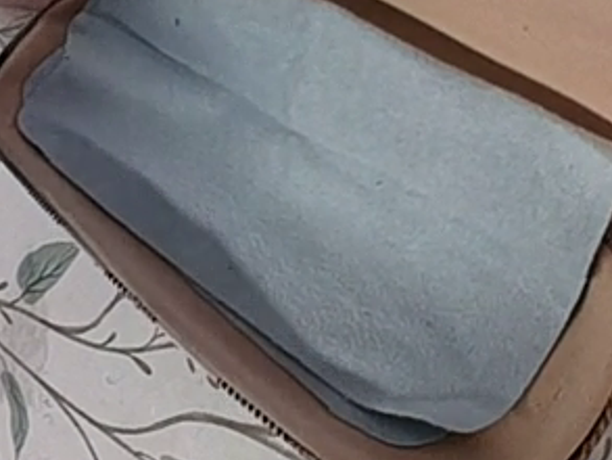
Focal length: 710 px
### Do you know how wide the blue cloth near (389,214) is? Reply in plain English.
Roughly 5.9cm.

